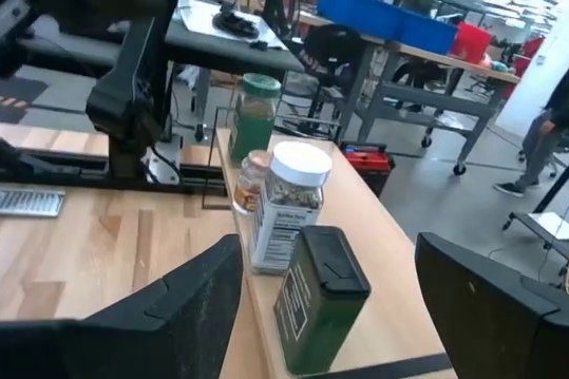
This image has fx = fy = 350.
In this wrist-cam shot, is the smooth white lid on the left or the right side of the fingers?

left

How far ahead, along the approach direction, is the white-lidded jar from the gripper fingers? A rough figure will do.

5 inches

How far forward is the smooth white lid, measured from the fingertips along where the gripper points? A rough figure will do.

6 inches

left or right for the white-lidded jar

left

